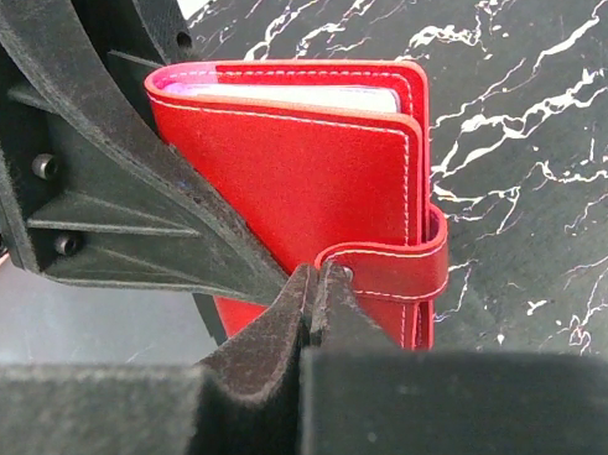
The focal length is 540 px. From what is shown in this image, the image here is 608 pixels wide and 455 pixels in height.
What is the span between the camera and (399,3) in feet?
1.69

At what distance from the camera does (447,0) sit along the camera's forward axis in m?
0.49

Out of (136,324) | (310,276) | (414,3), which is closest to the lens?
(310,276)

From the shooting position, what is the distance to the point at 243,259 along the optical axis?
0.525 feet

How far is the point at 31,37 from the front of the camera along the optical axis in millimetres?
123

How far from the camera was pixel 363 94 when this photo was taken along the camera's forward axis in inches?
5.12

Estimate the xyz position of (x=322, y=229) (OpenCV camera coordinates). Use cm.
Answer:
(0.5, 0.0, 14.8)

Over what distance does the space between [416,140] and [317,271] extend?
40mm

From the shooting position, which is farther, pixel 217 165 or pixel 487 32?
pixel 487 32

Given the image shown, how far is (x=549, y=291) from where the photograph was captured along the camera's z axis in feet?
1.25

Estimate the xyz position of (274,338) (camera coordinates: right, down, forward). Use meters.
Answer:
(-0.005, 0.018, 0.090)

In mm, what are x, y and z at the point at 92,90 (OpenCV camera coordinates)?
(-52, -34, 136)

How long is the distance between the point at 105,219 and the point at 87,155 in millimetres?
20

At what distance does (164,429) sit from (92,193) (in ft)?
0.46

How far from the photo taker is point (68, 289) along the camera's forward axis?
25.60 inches

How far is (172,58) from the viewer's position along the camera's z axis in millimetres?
162

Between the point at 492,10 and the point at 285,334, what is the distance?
459mm

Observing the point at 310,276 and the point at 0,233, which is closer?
the point at 310,276

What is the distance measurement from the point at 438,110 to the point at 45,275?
1.224 feet

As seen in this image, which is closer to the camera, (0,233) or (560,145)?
(0,233)

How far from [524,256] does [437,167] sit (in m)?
0.10

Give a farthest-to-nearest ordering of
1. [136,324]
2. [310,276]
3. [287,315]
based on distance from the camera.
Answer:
[136,324] > [310,276] > [287,315]

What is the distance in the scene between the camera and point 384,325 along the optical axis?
0.16 m
